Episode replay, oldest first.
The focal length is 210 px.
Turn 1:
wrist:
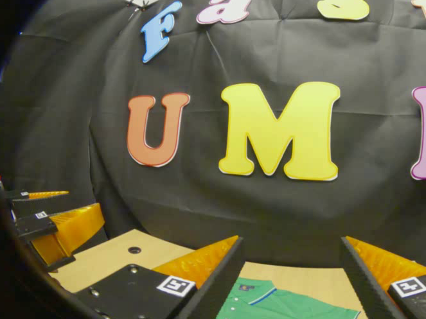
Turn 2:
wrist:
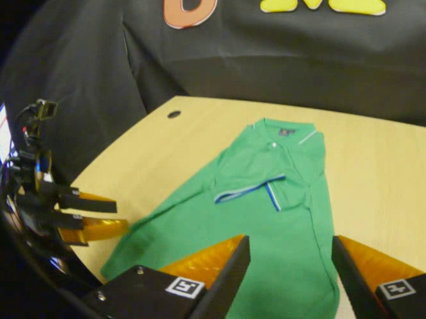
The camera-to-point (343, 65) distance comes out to 426mm.
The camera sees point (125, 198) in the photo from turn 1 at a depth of 850mm.
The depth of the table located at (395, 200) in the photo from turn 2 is 258mm.
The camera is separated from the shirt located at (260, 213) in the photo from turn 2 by 335mm.
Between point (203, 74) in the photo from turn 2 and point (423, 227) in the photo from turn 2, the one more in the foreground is point (423, 227) in the photo from turn 2.
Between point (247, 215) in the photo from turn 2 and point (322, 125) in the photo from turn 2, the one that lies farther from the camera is point (322, 125) in the photo from turn 2.
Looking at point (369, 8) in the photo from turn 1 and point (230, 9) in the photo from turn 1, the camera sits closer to point (369, 8) in the photo from turn 1.
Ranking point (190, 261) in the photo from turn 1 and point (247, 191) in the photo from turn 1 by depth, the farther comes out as point (247, 191) in the photo from turn 1.
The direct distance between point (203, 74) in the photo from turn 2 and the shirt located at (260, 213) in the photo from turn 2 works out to 635mm.
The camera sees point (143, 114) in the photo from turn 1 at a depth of 798mm.
